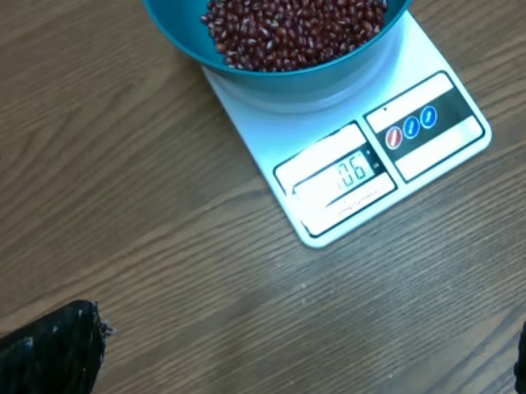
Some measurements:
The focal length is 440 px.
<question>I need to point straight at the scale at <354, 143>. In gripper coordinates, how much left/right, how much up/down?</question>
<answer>The in-plane displacement from the gripper axis to the scale at <354, 143> amounts to 0.025m to the right and 0.045m down.</answer>
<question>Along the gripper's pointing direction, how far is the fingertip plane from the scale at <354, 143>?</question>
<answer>Approx. 0.212m.</answer>
